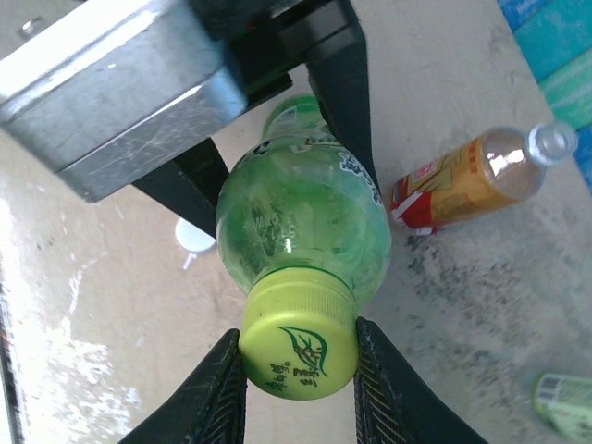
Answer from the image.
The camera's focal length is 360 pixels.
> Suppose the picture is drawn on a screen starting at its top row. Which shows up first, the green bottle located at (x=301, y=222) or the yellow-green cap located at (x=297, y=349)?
the green bottle
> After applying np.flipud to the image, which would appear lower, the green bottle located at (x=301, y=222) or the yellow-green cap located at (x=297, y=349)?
the green bottle
